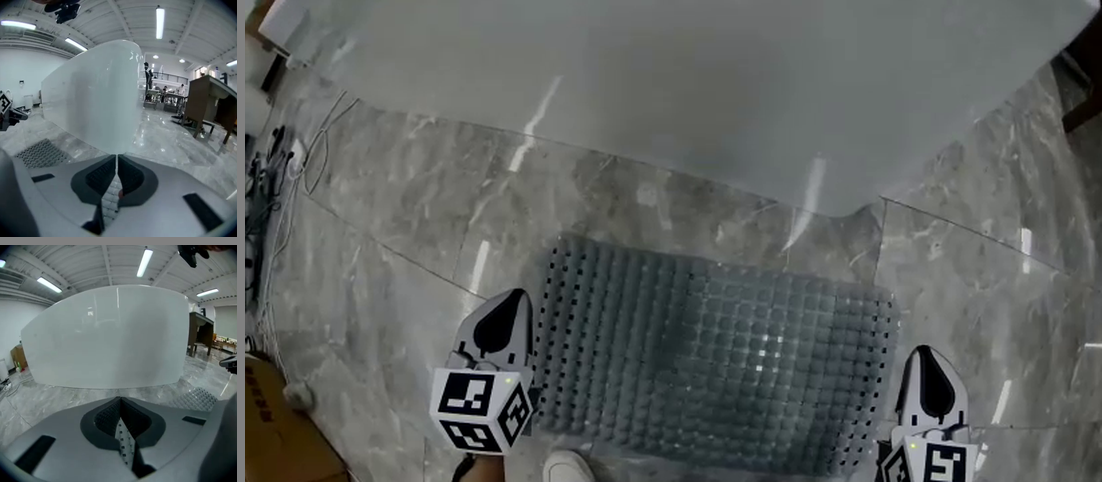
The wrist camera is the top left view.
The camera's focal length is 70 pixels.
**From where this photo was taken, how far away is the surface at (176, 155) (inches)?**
About 14.1 in.

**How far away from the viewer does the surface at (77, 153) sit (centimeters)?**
About 34.4 cm.

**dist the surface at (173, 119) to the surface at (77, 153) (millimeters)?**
About 1454 mm.

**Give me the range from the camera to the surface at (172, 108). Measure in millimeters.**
About 2601 mm.

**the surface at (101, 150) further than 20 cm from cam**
Yes.

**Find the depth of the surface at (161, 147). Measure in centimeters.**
About 44.8 cm.

